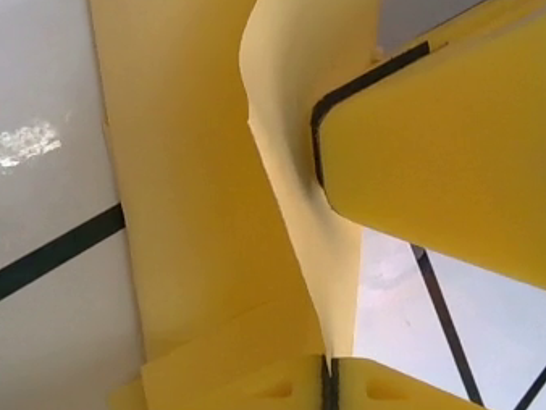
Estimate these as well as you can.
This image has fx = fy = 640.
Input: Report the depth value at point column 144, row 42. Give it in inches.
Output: Roughly 4.2 inches.
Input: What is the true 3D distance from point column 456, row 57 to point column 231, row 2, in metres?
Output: Straight line: 0.056 metres.
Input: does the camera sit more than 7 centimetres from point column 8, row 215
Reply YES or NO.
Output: YES
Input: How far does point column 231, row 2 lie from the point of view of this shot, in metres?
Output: Estimated at 0.116 metres.
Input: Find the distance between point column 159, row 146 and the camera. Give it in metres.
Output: I'd say 0.109 metres.
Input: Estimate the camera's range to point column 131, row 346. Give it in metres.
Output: That's 0.107 metres.
